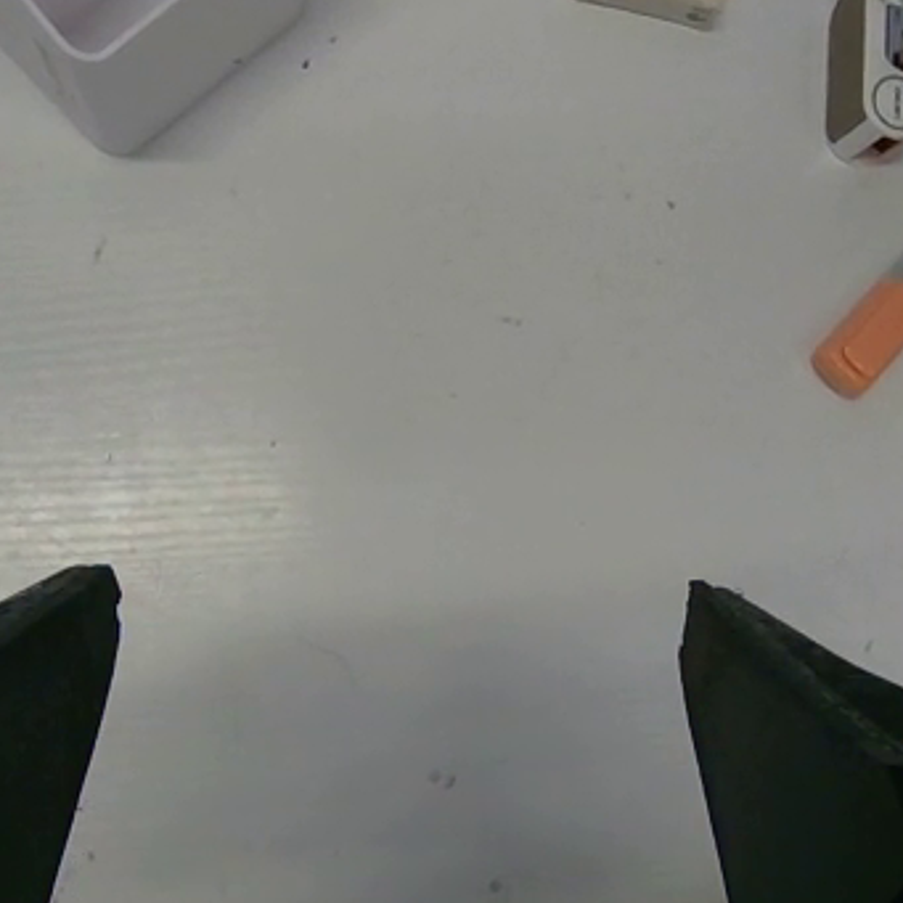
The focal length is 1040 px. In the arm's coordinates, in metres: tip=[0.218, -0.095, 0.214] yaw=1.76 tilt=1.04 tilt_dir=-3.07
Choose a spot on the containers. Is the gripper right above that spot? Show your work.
Containers: at (210, 25)
Where the gripper would land: (304, 620)
Gap right in the picture ≈ -0.036 m
Gap up in the picture ≈ 0.181 m
Picture right, in the arm's axes = (cos(yaw), sin(yaw)) = (cos(1.76), sin(1.76)) = (-0.188, 0.982)
Picture up, in the arm's axes = (-sin(yaw), cos(yaw)) = (-0.982, -0.188)
Move = gap right × picture right + gap up × picture up = -0.036 × (-0.188, 0.982) + 0.181 × (-0.982, -0.188) = (-0.171, -0.069) m
Goal = tip + move = (0.218, -0.095) + (-0.171, -0.069) = (0.047, -0.164) m
Length of the move = √((-0.171)² + (-0.069)²) = 0.184 m
Lined up (within 0.02 m)? 0.184 ≥ 0.02, so no
